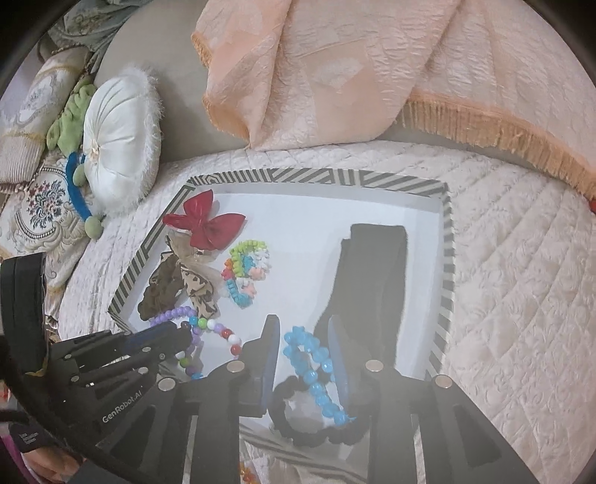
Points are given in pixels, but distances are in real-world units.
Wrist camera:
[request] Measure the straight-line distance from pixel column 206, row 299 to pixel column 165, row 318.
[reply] 0.064 metres
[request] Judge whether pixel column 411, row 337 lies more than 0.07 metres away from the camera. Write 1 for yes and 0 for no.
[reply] 1
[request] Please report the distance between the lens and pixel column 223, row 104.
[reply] 0.279 metres
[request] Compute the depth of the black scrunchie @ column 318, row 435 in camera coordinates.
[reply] 0.116 metres
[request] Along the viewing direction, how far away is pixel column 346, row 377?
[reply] 0.075 metres
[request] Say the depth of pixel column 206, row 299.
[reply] 0.198 metres
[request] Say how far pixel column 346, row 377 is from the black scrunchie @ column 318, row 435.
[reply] 0.079 metres
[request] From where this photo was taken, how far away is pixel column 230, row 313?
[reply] 0.197 metres
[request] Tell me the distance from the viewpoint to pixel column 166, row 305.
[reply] 0.211 metres
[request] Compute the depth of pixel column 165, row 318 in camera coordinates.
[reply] 0.211 metres
